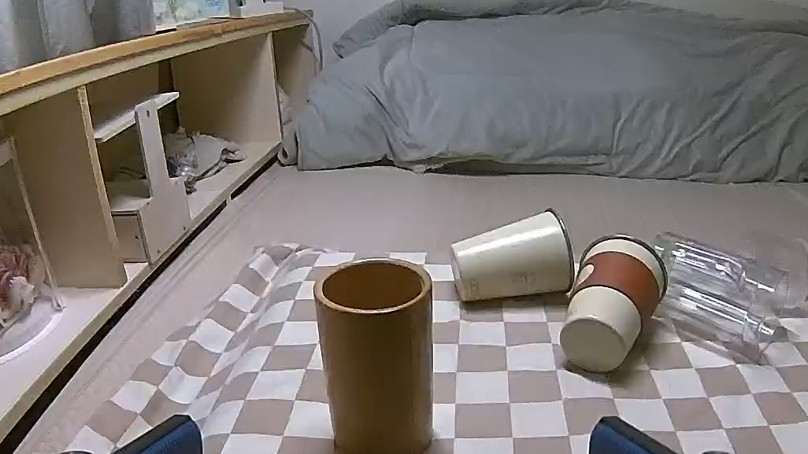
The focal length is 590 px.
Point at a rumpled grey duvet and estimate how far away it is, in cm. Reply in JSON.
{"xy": [634, 88], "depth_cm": 113.1}
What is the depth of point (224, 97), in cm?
123.6
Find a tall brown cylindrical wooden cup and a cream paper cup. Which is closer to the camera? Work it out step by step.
Tall brown cylindrical wooden cup: at (374, 359), depth ≈ 34.0 cm
Cream paper cup: at (512, 257), depth ≈ 53.3 cm
Comparison: 34.0 < 53.3
Closer: tall brown cylindrical wooden cup
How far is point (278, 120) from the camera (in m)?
1.25
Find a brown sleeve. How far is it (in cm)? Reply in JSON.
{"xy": [620, 271], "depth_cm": 46.2}
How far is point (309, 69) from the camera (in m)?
1.50
